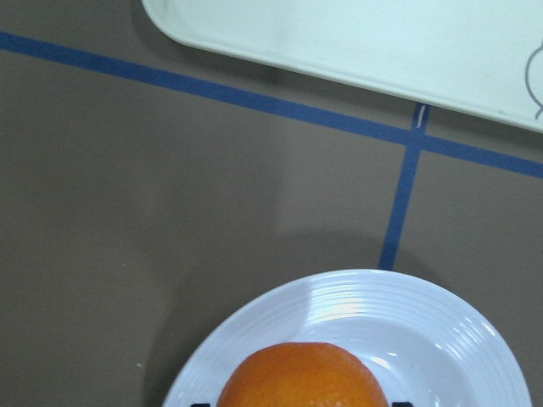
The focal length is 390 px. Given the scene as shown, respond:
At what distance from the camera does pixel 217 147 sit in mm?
243

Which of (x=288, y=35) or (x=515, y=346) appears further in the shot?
(x=515, y=346)

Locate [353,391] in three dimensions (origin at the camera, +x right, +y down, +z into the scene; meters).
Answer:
(0.031, 0.070, 0.148)

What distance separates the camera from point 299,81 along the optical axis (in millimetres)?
248

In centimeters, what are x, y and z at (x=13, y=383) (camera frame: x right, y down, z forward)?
(-15.3, 10.5, 23.2)

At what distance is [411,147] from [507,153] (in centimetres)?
6.9

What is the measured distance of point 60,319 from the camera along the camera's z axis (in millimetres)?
235

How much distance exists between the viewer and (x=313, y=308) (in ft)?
0.713

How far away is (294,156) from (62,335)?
0.581 ft

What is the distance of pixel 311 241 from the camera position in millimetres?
250

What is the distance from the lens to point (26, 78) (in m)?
0.230

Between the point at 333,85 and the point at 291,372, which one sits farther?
the point at 333,85

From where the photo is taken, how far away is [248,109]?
24.5 cm

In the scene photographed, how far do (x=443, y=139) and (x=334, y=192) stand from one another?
0.081 meters

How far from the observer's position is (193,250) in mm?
243

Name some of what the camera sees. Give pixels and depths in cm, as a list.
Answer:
- orange [303, 378]: 14.8 cm

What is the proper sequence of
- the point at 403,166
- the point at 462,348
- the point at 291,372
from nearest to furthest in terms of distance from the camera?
the point at 291,372
the point at 462,348
the point at 403,166

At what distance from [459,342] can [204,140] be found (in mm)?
192
